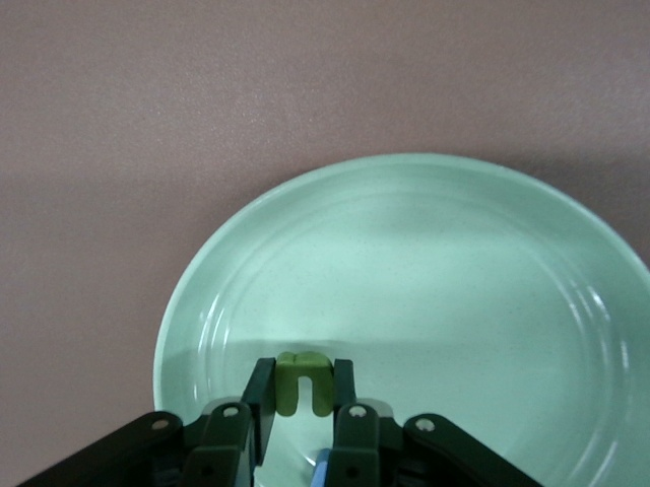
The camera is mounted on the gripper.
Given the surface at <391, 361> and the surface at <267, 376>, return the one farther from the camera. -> the surface at <391, 361>
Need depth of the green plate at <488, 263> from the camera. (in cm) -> 15.5 cm
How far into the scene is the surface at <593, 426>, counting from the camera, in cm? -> 15.9 cm
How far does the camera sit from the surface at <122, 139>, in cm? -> 16.4 cm
